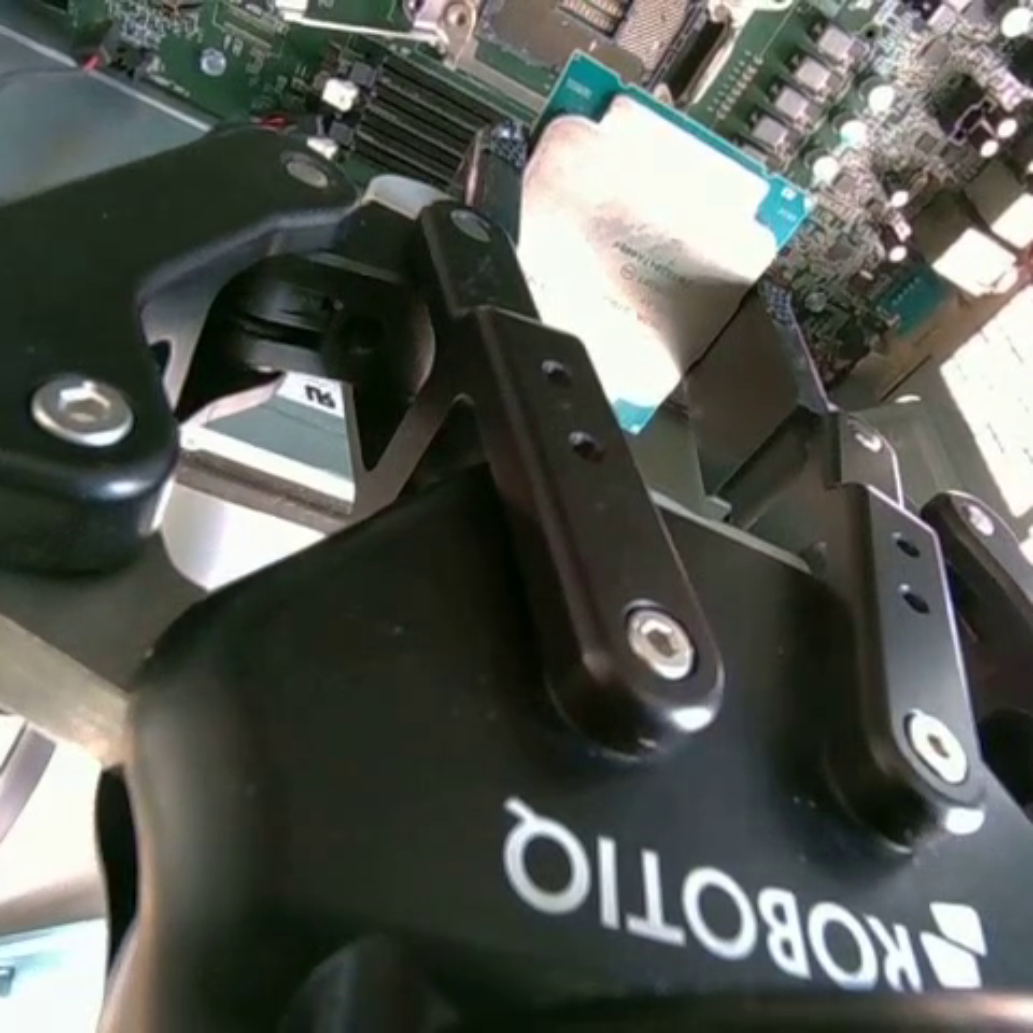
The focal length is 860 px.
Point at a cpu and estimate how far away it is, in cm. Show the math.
Pixel: (655, 205)
Edge pixels: (530, 166), (725, 318)
Apparent span = √((725 − 530)² + (318 − 166)²) = 247 px
Physical span ≈ 3.9 cm
Distance from the camera = focal length × physical span ÷ apparent span = 860 × 3.9 ÷ 247 = 13.6 cm
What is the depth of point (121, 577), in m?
0.064
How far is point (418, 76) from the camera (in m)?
0.272
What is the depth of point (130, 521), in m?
0.061
